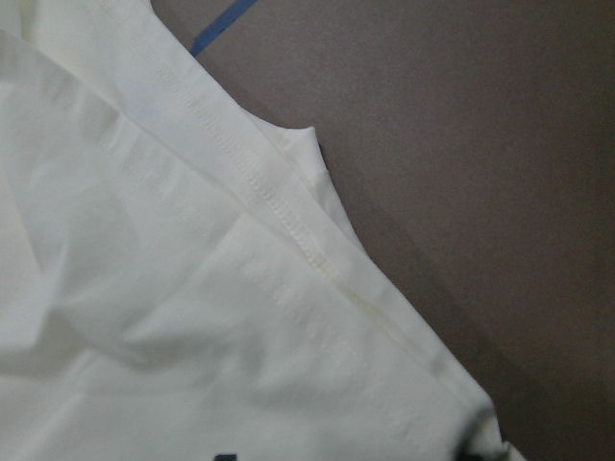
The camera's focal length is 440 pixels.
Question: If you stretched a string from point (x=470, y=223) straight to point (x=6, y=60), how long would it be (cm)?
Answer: 27.4 cm.

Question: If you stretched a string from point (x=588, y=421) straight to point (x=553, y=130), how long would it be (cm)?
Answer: 10.4 cm.

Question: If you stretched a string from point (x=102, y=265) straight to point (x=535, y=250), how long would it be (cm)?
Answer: 17.8 cm.

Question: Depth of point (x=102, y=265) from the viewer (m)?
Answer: 0.198 m.

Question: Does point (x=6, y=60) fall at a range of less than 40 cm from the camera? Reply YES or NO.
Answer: YES.

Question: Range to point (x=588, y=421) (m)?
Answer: 0.141 m.

